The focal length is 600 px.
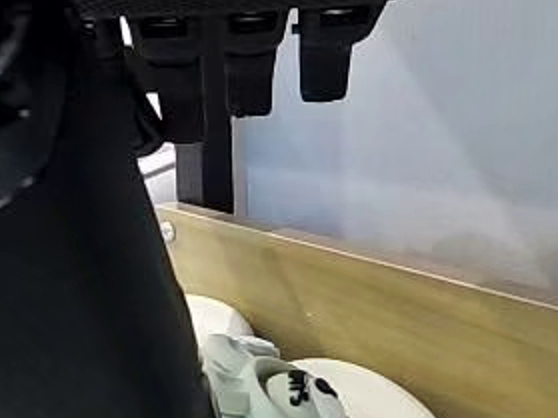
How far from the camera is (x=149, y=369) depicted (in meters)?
0.07

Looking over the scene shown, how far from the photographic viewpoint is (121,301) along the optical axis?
2.45 inches

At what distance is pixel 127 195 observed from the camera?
0.201 ft

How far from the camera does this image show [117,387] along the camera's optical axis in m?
0.07

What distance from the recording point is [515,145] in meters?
0.18

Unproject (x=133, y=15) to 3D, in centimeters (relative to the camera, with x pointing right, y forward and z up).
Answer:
(-2.0, 7.9, 2.7)

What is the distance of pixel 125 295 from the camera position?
63 mm

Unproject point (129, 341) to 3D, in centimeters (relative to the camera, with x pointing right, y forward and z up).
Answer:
(-1.6, 6.4, -1.4)

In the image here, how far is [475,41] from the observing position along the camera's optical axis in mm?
185

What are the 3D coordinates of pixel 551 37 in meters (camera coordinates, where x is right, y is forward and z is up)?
(0.071, 0.170, 0.046)

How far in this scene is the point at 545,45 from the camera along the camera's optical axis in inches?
6.74

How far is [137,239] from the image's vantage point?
0.207 feet
